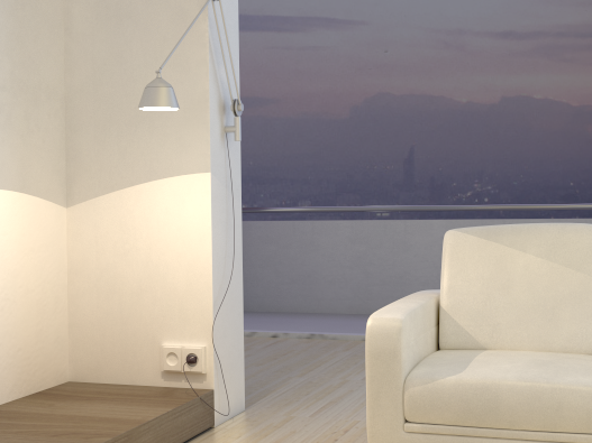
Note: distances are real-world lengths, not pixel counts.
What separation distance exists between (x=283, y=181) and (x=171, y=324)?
272 inches

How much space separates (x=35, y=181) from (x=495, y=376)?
2.10 meters

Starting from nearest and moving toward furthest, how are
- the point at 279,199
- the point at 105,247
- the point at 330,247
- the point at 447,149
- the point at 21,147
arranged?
the point at 21,147 < the point at 105,247 < the point at 330,247 < the point at 279,199 < the point at 447,149

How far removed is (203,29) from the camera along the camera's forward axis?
4223mm

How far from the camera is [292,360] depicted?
5.95 m

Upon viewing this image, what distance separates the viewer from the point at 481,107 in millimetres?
12067

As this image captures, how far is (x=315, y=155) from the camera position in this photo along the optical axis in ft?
37.0

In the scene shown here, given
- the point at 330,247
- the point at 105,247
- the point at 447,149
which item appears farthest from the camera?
the point at 447,149

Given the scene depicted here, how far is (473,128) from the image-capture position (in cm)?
1203

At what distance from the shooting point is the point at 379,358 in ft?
11.3

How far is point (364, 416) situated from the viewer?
4442mm

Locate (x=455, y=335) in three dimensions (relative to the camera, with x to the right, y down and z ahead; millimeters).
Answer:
(618, 443, 3902)

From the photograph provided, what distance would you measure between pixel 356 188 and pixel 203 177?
7321mm

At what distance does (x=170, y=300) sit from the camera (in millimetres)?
4312

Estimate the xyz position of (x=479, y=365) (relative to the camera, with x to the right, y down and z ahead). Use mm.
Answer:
(635, 498, 3496)

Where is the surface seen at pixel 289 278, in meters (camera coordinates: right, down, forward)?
(-0.06, 0.46, 8.06)

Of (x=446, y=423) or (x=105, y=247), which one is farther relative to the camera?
(x=105, y=247)

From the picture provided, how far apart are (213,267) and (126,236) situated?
43 centimetres

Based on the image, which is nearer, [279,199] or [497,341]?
[497,341]

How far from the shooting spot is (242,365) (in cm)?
456

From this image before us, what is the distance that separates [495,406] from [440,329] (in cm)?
66

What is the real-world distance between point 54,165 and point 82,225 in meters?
0.30

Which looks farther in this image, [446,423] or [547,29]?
[547,29]
